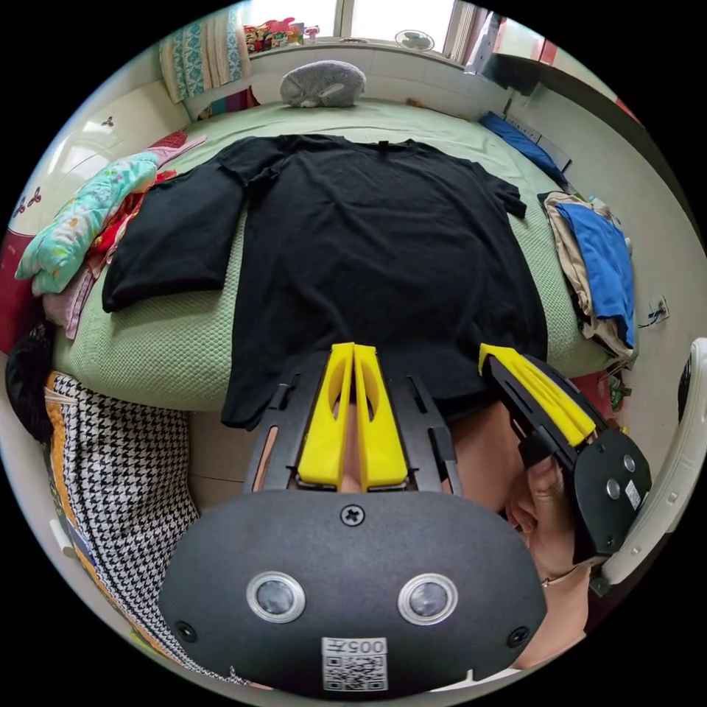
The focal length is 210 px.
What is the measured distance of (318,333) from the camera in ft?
0.827

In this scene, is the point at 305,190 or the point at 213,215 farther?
the point at 305,190

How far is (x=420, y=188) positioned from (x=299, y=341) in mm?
394

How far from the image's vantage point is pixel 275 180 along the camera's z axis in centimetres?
30.6

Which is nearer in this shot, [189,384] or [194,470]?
[189,384]

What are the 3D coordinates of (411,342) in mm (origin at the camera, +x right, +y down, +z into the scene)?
(69, -22, 255)

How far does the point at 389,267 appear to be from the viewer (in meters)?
0.271

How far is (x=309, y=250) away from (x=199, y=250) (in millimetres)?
174

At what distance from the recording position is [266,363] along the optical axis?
25.0cm

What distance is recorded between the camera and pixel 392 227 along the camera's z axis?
295mm

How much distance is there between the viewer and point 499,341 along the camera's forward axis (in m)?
0.265

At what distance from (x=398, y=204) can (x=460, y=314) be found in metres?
0.238

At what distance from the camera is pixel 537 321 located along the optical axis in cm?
26.6

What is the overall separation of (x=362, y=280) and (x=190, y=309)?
0.883 ft

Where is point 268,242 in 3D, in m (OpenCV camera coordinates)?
(-0.137, -0.182, 0.275)

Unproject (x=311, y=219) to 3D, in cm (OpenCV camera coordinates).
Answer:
(-7.3, -22.9, 28.8)

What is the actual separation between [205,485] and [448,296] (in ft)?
3.325

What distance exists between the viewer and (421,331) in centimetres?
25.7

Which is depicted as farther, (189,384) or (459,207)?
(459,207)

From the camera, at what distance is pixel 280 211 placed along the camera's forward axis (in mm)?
289

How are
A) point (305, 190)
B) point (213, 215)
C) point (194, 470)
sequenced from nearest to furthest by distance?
point (213, 215), point (305, 190), point (194, 470)

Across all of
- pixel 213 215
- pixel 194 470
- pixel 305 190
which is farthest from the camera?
pixel 194 470

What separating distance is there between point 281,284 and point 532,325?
39.9cm
